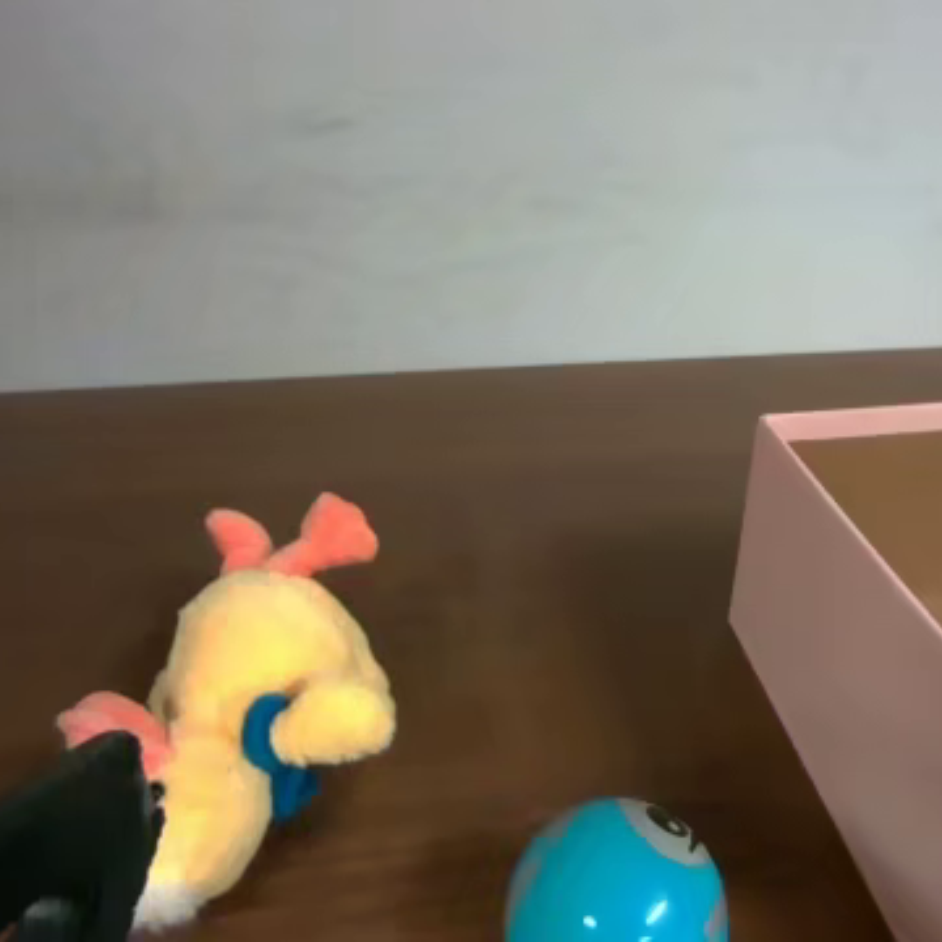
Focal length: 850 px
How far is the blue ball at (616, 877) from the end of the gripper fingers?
Looks like 13.0 cm.
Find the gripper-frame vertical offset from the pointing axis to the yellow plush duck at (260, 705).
Shift 10.9 cm down.
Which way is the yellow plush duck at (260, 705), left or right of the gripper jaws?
From what I can see, left.
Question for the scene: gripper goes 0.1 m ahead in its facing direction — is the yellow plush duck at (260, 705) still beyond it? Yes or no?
yes
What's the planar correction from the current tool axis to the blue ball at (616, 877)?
Move the gripper 1.3 cm right and 10.8 cm down.
